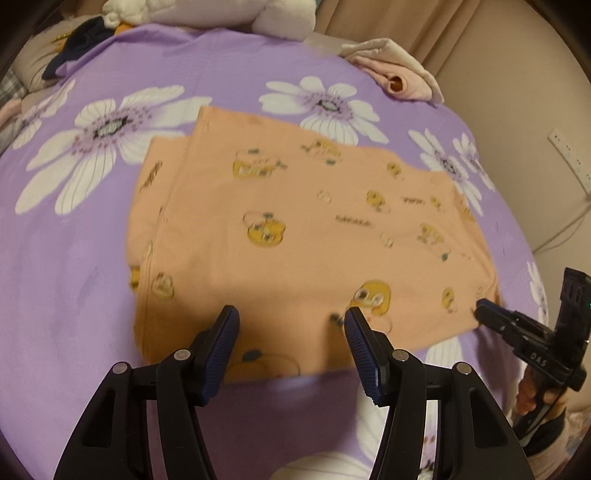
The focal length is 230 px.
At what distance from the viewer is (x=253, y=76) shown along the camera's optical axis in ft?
1.04

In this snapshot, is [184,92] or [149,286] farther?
[184,92]

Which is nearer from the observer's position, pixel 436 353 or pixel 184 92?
pixel 436 353

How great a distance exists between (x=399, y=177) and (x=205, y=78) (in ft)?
1.12

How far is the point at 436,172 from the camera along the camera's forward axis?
0.938 feet

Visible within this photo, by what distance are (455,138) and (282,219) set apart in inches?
29.16

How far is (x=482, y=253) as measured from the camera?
22.1cm

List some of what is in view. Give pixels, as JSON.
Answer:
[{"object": "bedspread", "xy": [74, 295]}]

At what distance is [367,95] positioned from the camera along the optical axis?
15.67 inches

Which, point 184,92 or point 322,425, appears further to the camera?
point 184,92

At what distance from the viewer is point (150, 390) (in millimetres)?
60

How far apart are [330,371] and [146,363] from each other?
0.10 m

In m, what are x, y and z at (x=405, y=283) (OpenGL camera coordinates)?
(0.085, -0.023, -0.158)

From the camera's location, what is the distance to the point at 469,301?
18.4 centimetres

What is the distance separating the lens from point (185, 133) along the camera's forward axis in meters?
0.19

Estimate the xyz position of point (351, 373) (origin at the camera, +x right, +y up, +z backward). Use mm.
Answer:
(34, -73, -121)

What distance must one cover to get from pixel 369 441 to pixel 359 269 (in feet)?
0.38

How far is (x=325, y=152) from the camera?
0.721ft
